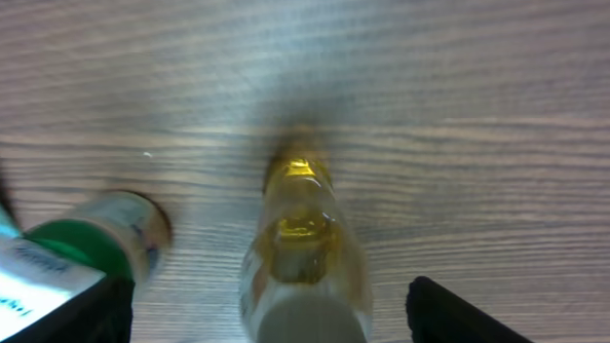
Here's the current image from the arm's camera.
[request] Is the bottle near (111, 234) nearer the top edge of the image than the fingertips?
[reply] yes
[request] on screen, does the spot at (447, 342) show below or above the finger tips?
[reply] below
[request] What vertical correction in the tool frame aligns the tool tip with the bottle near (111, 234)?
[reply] 3.3 centimeters down
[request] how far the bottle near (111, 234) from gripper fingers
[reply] 12.0 centimeters
